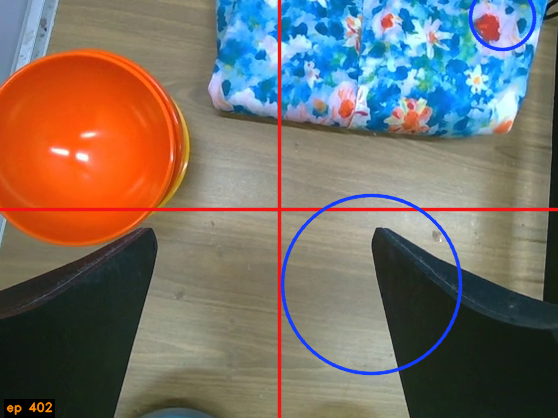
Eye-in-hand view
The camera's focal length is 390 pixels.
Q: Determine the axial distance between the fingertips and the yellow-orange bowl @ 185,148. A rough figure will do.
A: 11 cm.
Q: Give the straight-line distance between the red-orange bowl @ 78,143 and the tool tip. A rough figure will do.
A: 16 cm.
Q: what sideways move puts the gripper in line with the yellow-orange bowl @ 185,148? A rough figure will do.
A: 6 cm left.
